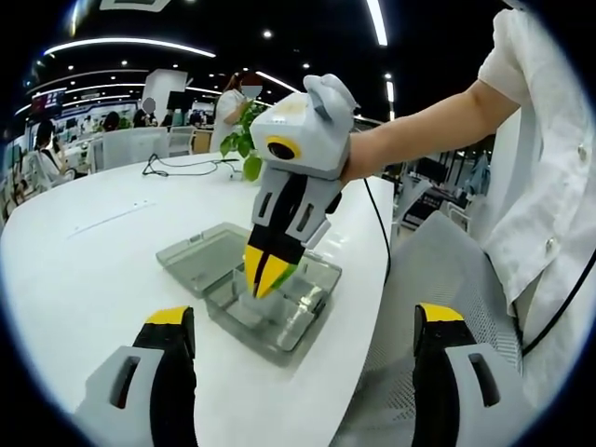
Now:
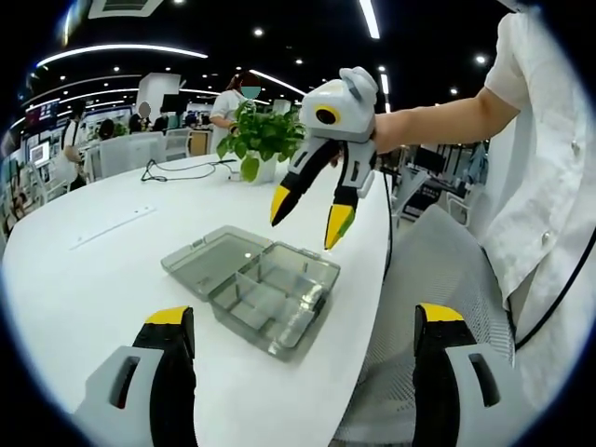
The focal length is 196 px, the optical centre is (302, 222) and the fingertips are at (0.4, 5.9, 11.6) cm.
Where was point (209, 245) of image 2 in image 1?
[207, 241]
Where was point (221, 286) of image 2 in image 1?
[216, 283]
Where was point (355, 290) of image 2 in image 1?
[355, 293]
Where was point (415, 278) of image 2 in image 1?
[417, 284]
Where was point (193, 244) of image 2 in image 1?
[190, 239]
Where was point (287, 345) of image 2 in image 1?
[284, 348]
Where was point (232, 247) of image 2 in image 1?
[230, 244]
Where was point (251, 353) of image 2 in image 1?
[248, 354]
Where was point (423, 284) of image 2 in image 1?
[424, 290]
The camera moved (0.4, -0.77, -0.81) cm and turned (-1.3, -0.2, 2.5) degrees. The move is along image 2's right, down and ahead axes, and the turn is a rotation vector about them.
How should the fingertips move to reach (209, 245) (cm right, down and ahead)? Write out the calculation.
Match in image 1: (207, 241)
Lens distortion: small
Without the rotation = (207, 241) rotated by (1.3, 0.2, -2.5) degrees = (209, 241)
Disparity in y = 241 - 245 = -4 px, too small to triangulate
Depth by eye ~ 31.6 cm
Right of the camera ~ -16.4 cm
Down from the camera ~ 4.0 cm
From the fingertips = (right, down, depth) - fingertips = (-16.4, 4.0, 31.6) - (0.4, 5.9, 11.6) = (-16.8, -1.9, 20.0) cm
Is that point where the fingertips would close? no
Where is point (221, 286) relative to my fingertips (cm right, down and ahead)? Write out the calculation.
Match in image 1: (216, 283)
Lens distortion: small
Without the rotation = (216, 283) rotated by (1.3, 0.2, -2.5) degrees = (220, 282)
Disparity in y = 282 - 286 = -4 px, too small to triangulate
Depth by eye ~ 21.9 cm
Right of the camera ~ -10.0 cm
Down from the camera ~ 7.9 cm
From the fingertips = (right, down, depth) - fingertips = (-10.0, 7.9, 21.9) - (0.4, 5.9, 11.6) = (-10.4, 2.0, 10.3) cm
Is that point where the fingertips would close? no
